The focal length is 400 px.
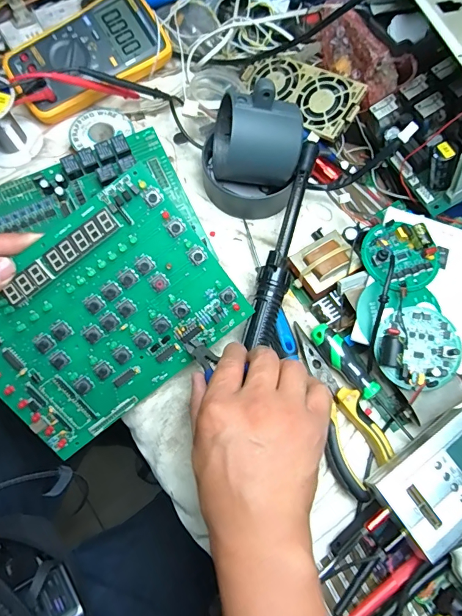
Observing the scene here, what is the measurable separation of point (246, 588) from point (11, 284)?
0.271 meters

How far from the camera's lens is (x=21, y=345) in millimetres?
338

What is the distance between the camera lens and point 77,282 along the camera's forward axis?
33.3 cm

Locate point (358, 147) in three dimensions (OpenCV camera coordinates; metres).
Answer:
(0.153, -0.192, 0.480)

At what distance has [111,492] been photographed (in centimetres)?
88.5

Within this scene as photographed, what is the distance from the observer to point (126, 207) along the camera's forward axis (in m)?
0.327

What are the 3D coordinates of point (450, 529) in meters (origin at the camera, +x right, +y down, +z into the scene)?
(0.166, 0.168, 0.303)

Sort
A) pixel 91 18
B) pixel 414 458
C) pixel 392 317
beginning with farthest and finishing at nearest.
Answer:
pixel 91 18, pixel 392 317, pixel 414 458

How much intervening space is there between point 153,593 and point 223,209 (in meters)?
0.421

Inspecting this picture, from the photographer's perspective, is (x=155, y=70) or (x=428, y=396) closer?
(x=428, y=396)

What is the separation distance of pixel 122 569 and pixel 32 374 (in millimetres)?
261

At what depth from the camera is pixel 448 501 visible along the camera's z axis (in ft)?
1.019

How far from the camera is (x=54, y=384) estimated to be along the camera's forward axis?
0.348 meters

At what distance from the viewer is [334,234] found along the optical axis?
0.402 meters

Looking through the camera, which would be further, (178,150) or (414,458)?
(178,150)

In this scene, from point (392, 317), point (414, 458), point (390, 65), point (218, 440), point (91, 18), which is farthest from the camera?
point (91, 18)

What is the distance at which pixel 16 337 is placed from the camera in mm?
336

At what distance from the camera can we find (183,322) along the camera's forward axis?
353 millimetres

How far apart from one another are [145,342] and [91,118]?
26.1 centimetres

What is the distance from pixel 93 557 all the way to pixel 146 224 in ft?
1.299

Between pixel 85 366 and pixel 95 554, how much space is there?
27.2 cm

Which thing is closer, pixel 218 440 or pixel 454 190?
pixel 218 440

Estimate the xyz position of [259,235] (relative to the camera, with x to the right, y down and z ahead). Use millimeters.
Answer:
(30, -78, 429)
